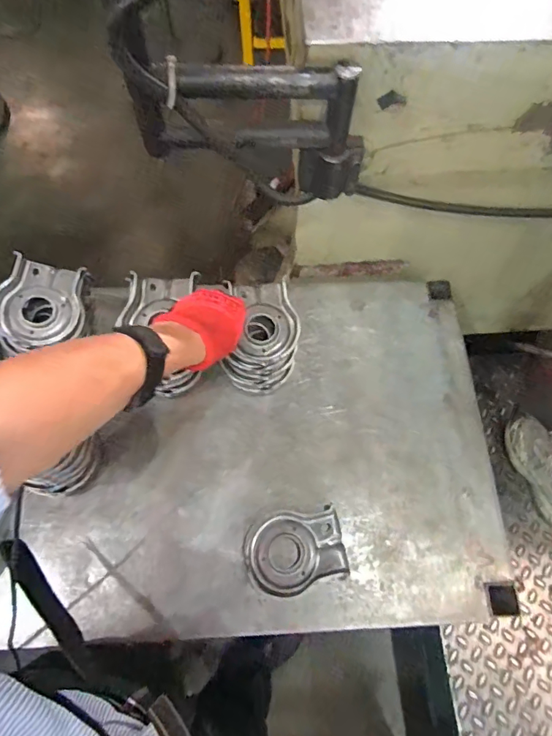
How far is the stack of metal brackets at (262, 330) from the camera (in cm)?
64.3
